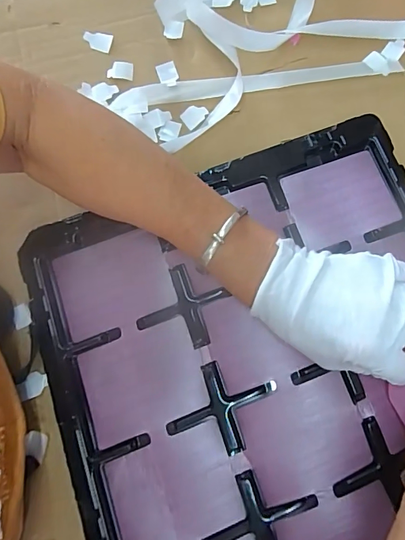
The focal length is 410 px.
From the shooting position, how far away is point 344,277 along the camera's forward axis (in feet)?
0.923

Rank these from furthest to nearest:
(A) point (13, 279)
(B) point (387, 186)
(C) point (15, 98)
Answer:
(A) point (13, 279) → (B) point (387, 186) → (C) point (15, 98)

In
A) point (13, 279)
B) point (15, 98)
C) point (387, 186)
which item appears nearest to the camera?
point (15, 98)

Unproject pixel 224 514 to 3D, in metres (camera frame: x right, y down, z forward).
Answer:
(0.022, 0.169, 0.344)

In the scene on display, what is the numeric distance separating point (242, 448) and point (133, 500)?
0.086 metres

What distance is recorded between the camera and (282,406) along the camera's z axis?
33.8 centimetres

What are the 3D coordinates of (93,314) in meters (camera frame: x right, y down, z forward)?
(-0.083, 0.026, 0.361)

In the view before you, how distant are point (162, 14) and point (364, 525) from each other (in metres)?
0.447

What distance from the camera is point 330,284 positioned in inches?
11.05

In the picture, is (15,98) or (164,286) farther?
(164,286)

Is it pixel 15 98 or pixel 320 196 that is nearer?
pixel 15 98

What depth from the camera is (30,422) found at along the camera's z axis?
359mm

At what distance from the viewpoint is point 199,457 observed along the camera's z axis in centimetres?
34.7

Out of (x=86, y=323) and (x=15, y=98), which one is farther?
(x=86, y=323)

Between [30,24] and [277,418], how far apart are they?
419mm

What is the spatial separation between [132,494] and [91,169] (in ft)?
0.786

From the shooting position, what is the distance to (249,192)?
1.132 feet

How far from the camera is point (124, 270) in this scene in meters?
0.361

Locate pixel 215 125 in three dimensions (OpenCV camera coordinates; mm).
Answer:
(15, -140, 362)

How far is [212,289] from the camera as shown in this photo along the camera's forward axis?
0.350 meters

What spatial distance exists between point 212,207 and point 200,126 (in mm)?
112

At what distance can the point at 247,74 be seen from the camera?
364mm

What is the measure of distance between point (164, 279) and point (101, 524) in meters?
0.174
